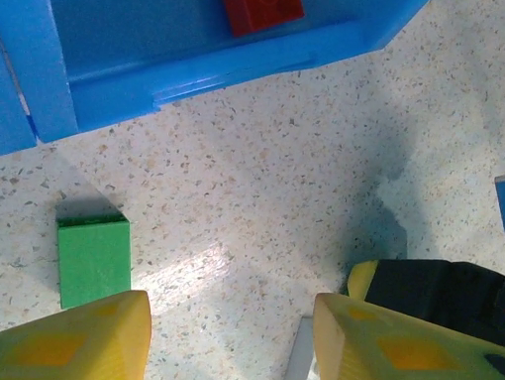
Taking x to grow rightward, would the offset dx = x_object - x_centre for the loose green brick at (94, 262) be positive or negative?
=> Negative.
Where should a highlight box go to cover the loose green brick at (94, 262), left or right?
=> Left.
